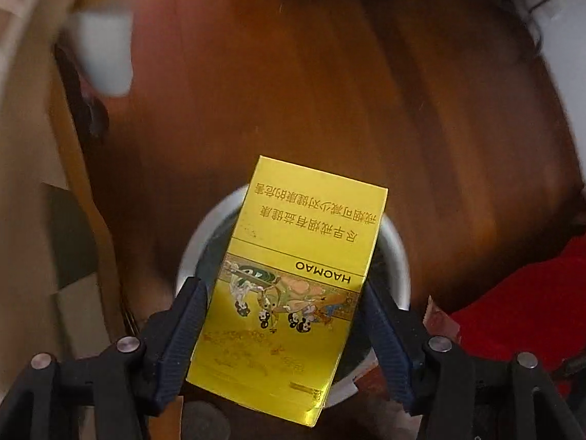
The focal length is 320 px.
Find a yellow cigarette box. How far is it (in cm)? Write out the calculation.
Location: (286, 279)
Edges: (221, 265), (356, 312)
Span in the image = √((356 − 221)² + (312 − 265)²) = 143 px
Real span ≈ 5.3 cm
Distance from the camera = focal length × real span / span in the image = 320 × 5.3 / 143 = 11.9 cm
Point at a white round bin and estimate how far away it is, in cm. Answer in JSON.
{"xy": [397, 256], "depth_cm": 32.7}
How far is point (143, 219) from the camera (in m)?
0.495
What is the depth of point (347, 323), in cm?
10.6
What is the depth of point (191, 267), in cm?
25.7
